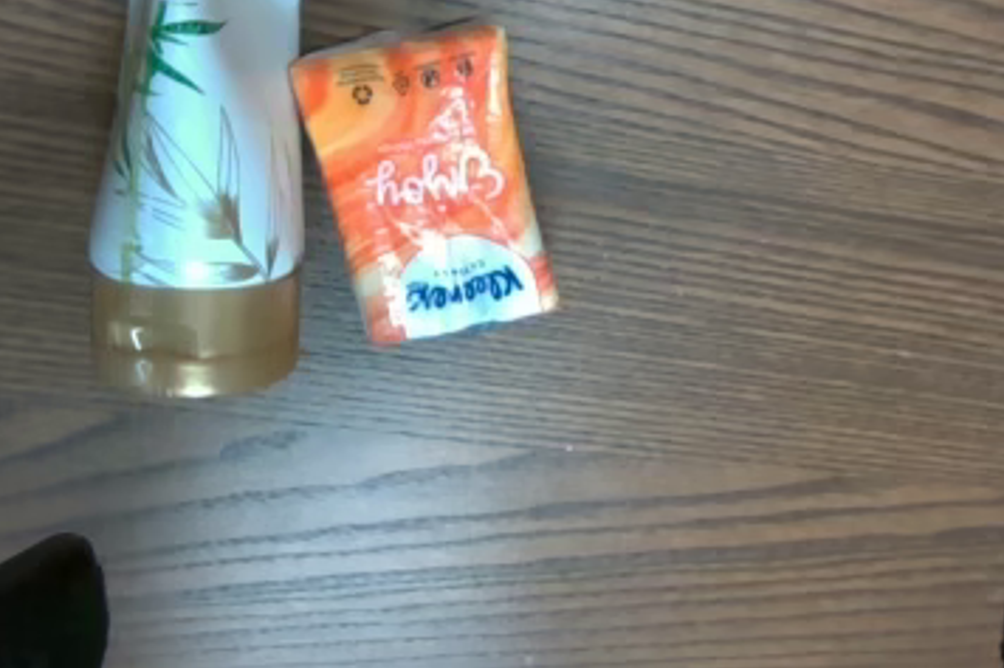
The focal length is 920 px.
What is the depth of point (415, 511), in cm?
28.7
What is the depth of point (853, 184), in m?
0.271
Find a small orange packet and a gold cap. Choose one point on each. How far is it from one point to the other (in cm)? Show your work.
Small orange packet: pixel (401, 94), depth ≈ 21.5 cm
Gold cap: pixel (187, 342), depth ≈ 20.3 cm
Gap across the image ≈ 7.3 cm
Depth gap = 21.5 - 20.3 = 1.2 cm
Straight-line distance = √(gap across the image² + depth gap²) = √(7.3² + 1.2²) = 7.4 cm
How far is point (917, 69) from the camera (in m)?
0.262
